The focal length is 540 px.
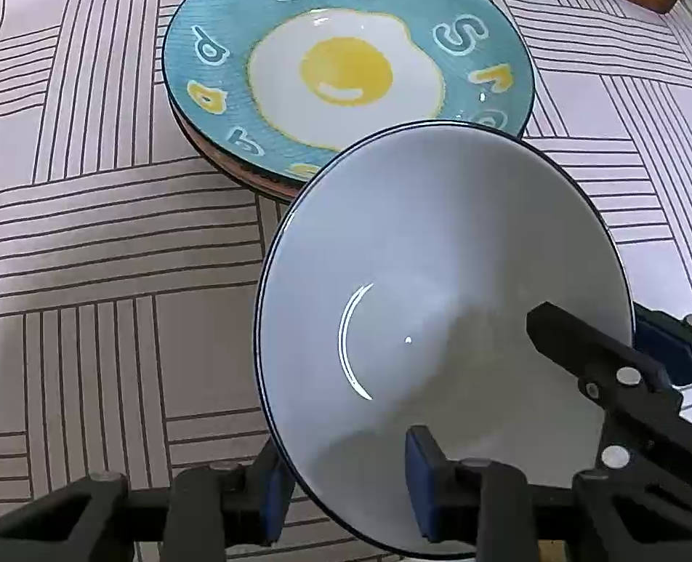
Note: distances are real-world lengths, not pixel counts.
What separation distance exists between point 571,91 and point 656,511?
1.103ft

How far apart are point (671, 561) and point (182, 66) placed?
0.919 ft

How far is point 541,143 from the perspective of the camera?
0.314 m

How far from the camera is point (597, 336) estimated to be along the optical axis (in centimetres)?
14.1

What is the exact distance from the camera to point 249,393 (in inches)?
9.29

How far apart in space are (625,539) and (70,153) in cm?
30.9

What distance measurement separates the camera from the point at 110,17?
32.2 cm

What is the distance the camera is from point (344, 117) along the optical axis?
0.276 meters

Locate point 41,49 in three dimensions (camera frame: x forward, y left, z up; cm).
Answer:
(30.5, 20.6, 16.1)

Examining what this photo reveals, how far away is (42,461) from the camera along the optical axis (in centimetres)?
21.0

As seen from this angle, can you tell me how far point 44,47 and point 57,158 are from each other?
4.12 inches

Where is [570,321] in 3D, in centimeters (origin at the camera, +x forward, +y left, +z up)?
(15.0, -6.6, -1.1)

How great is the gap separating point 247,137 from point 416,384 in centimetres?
15.4

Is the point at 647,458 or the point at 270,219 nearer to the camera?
the point at 647,458

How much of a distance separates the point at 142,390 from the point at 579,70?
1.163 feet

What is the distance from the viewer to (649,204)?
31.1cm

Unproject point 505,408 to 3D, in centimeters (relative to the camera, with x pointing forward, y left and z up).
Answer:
(16.2, -5.0, -3.9)

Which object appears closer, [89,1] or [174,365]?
[174,365]

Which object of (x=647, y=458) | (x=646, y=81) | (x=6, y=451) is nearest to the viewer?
(x=647, y=458)

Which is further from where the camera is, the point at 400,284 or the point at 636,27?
the point at 636,27

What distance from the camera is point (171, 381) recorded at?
234mm

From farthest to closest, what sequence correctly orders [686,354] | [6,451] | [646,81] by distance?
1. [646,81]
2. [6,451]
3. [686,354]

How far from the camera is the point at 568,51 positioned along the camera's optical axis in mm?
360
